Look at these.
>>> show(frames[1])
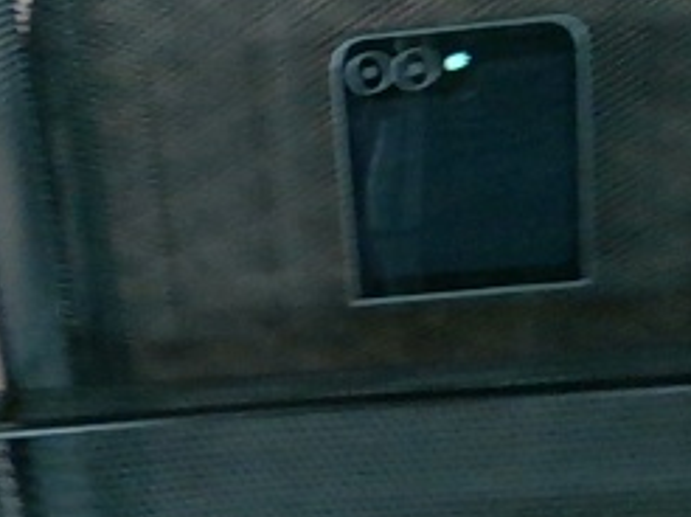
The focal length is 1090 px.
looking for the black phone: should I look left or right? right
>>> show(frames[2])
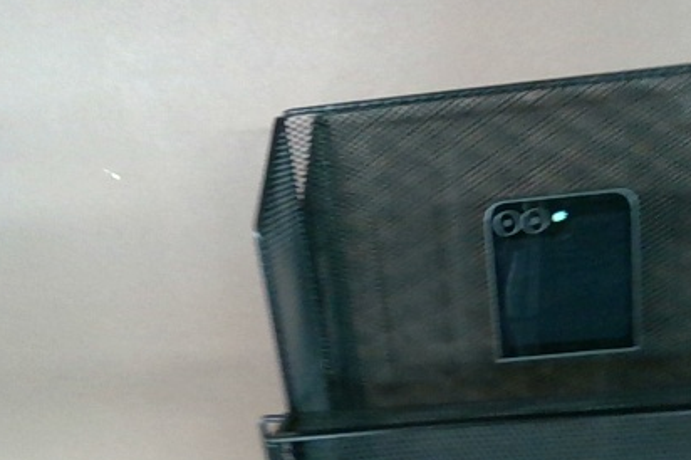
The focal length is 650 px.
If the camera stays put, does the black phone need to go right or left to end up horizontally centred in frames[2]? left
